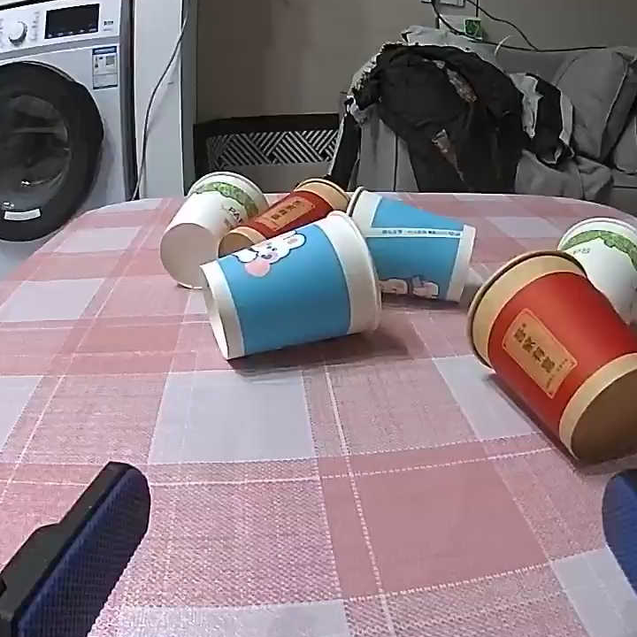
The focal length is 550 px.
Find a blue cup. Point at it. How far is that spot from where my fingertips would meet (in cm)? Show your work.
Where the fingertips would meet: pixel (374, 452), depth ≈ 13.1 cm
Blue cup: pixel (303, 285), depth ≈ 27.6 cm
Forward = object depth − fingertip depth = 27.6 − 13.1 = 14.5 cm
Right of the fingertips ≈ -3.7 cm
Down from the fingertips ≈ -4.8 cm
Straight-line distance = √(forward² + right² + down²) = √(14.5² + (-3.7)² + (-4.8)²) = 15.7 cm
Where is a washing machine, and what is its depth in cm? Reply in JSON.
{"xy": [33, 88], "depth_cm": 111.3}
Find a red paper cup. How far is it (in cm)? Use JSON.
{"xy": [544, 328], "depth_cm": 22.7}
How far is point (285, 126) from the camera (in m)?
1.899
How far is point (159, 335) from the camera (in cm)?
31.5
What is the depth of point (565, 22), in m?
1.972
